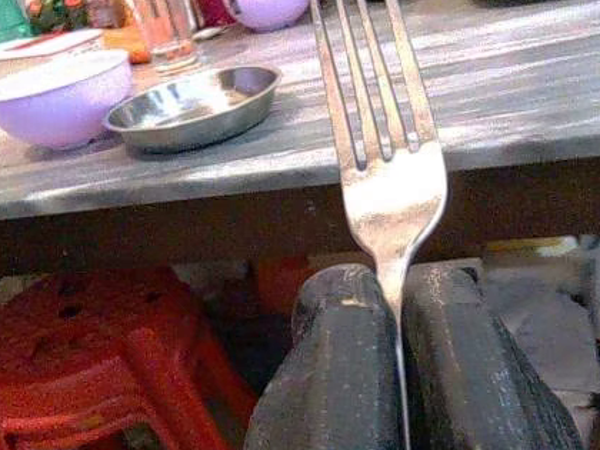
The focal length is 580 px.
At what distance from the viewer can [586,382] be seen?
75.4cm

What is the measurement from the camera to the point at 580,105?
0.373 m

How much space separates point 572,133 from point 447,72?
0.579ft

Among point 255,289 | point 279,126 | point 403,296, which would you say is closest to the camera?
point 403,296

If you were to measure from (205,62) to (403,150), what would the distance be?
2.225 ft

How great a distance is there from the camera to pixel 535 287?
899mm

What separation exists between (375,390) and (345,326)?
12 mm

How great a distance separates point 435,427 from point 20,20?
42.60 inches

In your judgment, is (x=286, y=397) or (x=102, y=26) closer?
(x=286, y=397)

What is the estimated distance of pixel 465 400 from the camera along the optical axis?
2.39 inches

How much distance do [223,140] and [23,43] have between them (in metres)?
0.512

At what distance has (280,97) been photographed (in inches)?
21.09

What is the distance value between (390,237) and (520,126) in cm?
29.3

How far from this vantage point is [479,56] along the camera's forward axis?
0.518 metres

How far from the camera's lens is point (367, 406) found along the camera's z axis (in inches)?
2.40

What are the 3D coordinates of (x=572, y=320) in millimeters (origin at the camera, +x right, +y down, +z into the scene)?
(403, 142, 835)

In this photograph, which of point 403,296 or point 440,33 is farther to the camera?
point 440,33

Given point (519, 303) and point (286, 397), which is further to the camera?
point (519, 303)

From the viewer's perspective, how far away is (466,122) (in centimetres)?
39.1

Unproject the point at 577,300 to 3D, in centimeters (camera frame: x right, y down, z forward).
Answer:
(43.6, 11.9, 88.7)

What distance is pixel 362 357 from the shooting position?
0.221ft

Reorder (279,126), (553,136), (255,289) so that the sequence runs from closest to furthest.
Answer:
(553,136)
(279,126)
(255,289)

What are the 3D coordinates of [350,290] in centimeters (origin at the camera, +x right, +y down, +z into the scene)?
(0.7, 1.0, 8.5)
